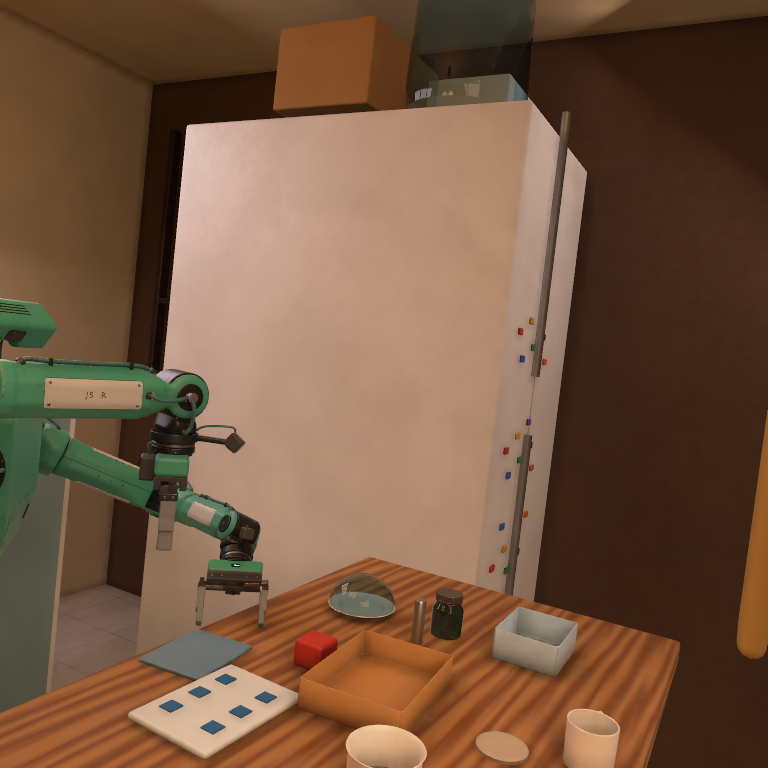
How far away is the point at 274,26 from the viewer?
2843 millimetres

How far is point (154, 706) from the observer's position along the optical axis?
104.6 cm

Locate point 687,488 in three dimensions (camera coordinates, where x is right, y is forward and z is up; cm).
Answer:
(106.4, 244.6, -36.6)

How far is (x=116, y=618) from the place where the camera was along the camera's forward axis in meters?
3.40

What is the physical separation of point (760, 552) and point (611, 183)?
5.022 ft

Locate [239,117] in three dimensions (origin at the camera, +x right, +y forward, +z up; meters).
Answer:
(-0.707, 3.413, 1.303)

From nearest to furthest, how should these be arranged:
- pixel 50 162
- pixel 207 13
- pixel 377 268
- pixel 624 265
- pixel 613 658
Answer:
pixel 613 658 < pixel 377 268 < pixel 624 265 < pixel 207 13 < pixel 50 162

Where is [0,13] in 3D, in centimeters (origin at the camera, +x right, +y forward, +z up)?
(-162.2, 295.2, 156.7)

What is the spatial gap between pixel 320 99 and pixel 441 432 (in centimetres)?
118.0

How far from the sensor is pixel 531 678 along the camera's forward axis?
1.31 metres

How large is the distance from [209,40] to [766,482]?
9.183 ft

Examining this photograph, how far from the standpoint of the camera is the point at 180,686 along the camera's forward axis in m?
1.14

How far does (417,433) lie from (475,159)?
816 mm

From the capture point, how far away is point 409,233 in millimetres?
2110

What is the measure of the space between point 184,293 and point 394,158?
93.0 centimetres

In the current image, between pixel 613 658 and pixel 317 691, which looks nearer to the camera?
pixel 317 691

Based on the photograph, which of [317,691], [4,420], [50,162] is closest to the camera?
[317,691]

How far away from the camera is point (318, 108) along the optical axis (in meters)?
2.34

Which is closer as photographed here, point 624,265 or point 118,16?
point 624,265

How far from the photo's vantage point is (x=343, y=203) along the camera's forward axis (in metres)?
2.22

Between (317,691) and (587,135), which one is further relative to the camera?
(587,135)

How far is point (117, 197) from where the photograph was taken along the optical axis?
11.753ft

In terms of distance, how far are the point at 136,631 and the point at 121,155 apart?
2358 millimetres
